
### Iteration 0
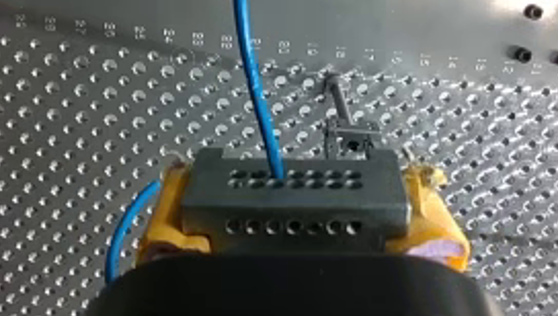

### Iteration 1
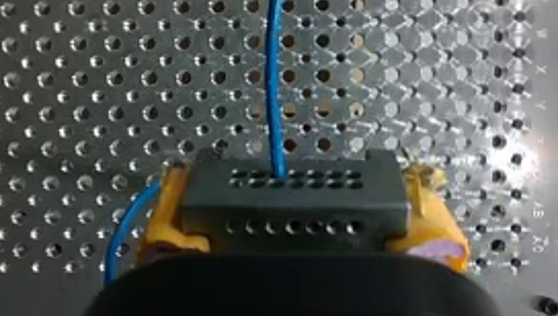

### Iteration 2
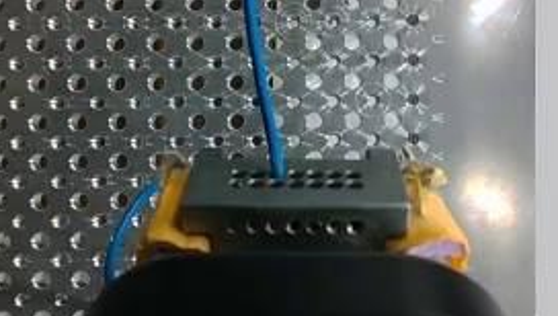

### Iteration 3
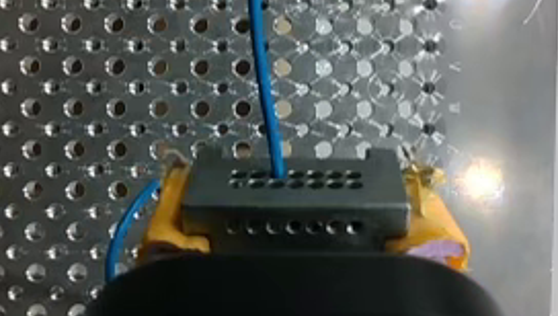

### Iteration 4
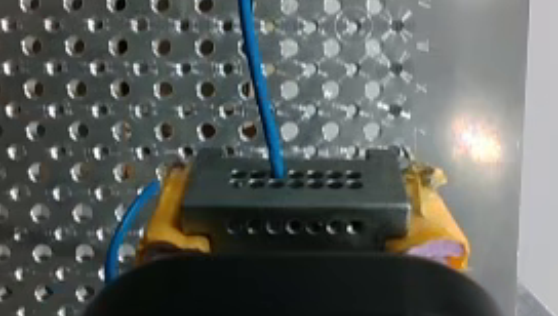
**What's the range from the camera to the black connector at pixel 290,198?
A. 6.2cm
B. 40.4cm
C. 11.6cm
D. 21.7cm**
C

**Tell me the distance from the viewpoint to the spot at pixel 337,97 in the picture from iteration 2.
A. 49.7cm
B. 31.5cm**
B

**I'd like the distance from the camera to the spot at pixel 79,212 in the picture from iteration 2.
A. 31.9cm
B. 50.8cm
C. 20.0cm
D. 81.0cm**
A

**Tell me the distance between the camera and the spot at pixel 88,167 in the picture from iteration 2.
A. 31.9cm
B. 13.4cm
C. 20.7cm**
A

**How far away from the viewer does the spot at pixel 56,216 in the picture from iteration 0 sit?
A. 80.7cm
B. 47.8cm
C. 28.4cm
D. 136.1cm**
B

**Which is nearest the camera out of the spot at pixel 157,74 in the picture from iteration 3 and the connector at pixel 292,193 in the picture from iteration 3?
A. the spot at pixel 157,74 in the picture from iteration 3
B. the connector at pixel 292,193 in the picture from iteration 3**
B

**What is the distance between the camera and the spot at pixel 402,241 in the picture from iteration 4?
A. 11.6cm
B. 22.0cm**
A

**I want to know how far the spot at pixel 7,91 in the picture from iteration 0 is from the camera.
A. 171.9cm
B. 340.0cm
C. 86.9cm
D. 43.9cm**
D

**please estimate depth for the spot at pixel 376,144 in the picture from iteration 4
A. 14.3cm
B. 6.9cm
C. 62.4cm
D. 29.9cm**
D

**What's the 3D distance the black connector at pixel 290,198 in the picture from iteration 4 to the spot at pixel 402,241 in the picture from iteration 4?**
2.3cm

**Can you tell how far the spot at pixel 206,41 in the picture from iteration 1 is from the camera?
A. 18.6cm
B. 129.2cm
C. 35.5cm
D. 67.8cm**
C

